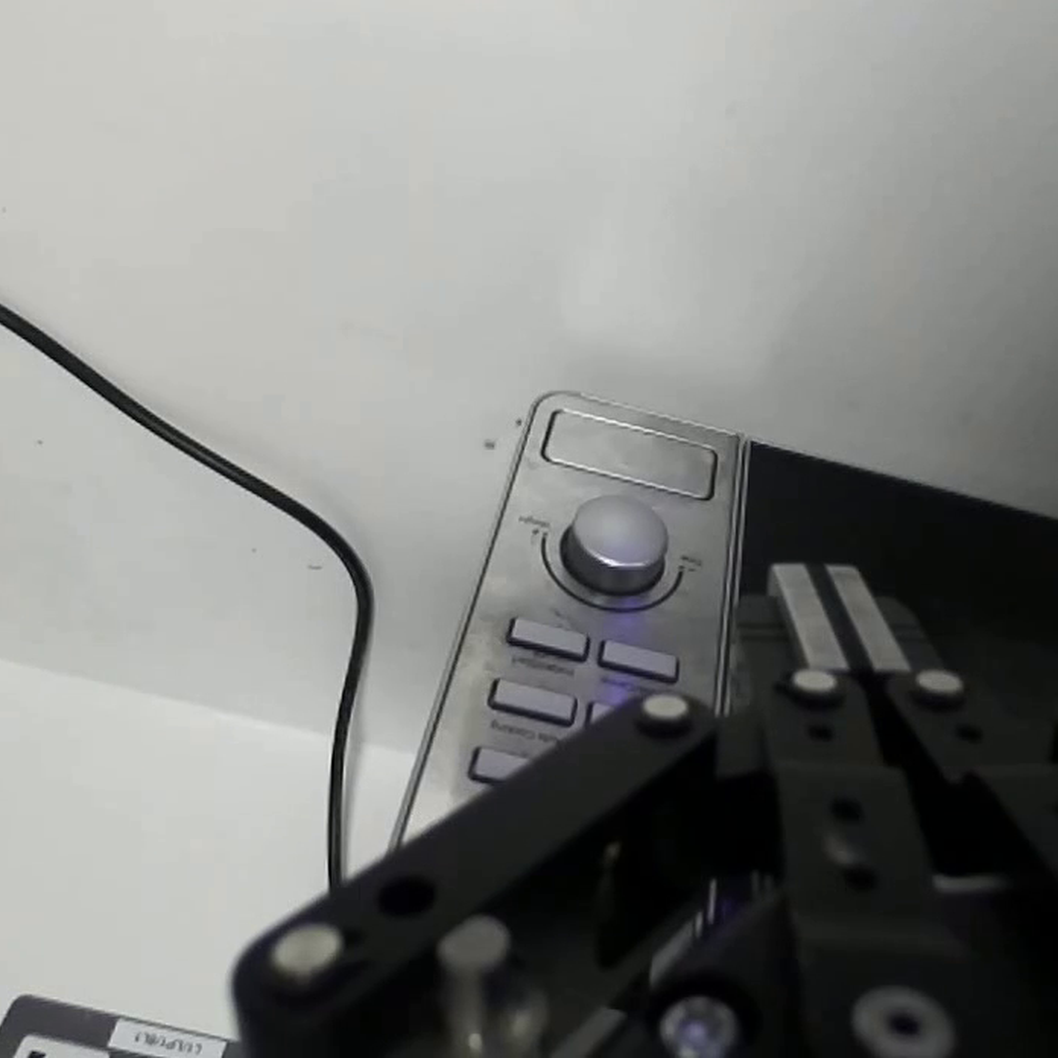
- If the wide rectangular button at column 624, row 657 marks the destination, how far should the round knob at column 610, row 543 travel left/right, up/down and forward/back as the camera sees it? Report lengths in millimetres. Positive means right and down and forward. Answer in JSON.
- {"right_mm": 4, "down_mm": 32, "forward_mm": -16}
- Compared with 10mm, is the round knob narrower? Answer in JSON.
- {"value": false}
